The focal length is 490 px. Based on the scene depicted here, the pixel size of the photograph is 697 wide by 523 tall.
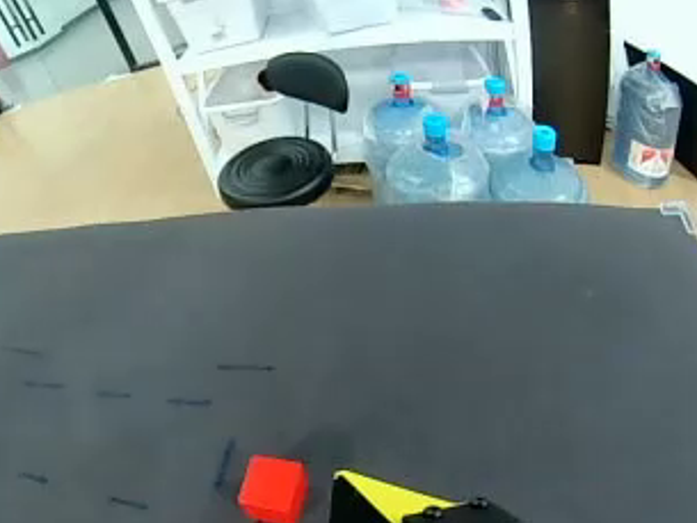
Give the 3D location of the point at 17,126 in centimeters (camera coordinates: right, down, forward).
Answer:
(-255.4, -119.0, 312.5)

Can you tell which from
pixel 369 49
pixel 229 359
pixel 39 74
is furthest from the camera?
pixel 39 74

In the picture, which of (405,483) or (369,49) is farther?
(369,49)

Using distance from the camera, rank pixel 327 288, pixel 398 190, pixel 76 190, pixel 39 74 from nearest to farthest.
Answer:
pixel 327 288, pixel 398 190, pixel 76 190, pixel 39 74

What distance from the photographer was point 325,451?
0.284 m

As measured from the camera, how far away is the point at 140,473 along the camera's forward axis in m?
0.277

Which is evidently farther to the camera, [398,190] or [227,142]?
[227,142]

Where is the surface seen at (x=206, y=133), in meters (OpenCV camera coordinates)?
(-0.483, -0.466, 1.639)

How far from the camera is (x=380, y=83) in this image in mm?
1746

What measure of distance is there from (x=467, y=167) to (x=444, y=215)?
2.424 feet

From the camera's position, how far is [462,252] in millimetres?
399

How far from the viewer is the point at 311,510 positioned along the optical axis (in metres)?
0.256

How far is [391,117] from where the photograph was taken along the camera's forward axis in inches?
52.51

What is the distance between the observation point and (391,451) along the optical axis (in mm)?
281

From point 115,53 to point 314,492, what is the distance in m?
4.095

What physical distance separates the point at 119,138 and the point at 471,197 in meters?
2.167

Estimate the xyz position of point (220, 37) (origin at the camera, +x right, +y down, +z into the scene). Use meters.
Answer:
(-0.365, -0.747, 1.441)

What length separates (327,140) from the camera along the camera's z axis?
64.58 inches

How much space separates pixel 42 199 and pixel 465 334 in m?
2.478

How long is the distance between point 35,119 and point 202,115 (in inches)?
99.20

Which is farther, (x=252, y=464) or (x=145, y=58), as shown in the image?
(x=145, y=58)

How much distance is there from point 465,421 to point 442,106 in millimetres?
1308

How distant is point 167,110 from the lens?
8.696 ft
